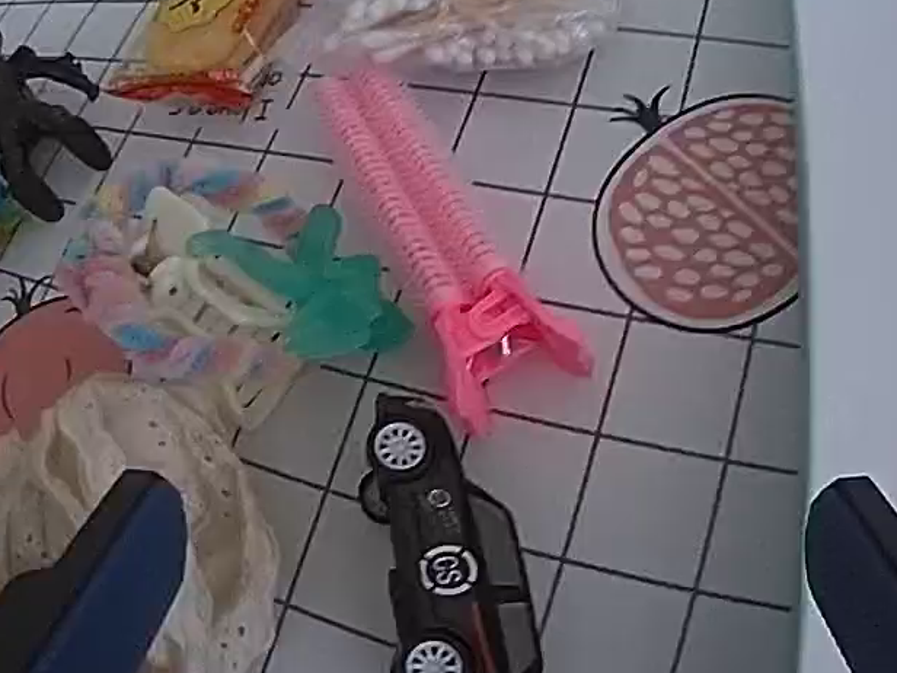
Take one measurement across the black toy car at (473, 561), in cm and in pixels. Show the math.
True span ≈ 2.5 cm
Edges: (389, 575), (520, 554)
Span in the image = √((520 - 389)² + (575 - 554)²) = 133 px
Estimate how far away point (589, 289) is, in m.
0.212
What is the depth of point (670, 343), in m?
0.200
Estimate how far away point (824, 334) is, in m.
0.188
